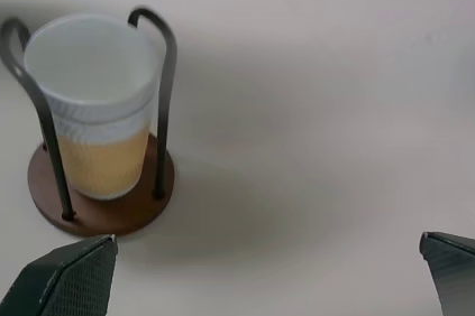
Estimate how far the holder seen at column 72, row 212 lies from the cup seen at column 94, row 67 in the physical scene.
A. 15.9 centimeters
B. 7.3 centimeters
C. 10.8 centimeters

C

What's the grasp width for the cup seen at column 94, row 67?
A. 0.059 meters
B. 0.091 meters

A

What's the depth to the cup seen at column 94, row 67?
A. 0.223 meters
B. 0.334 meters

A

